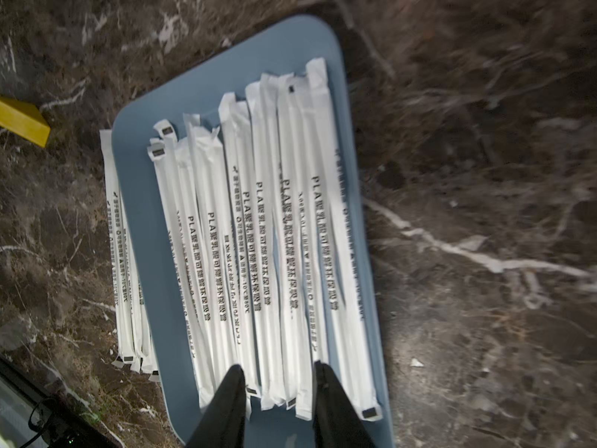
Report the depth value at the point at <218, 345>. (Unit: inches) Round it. About 9 inches from the camera.
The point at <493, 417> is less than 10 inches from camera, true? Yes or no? Yes.
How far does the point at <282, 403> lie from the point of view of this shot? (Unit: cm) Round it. I'd say 21 centimeters.
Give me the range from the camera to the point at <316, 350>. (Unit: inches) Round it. It's about 8 inches away.
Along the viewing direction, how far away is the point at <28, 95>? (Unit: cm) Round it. Looks like 29 centimeters.
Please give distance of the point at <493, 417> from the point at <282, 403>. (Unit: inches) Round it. ~6 inches
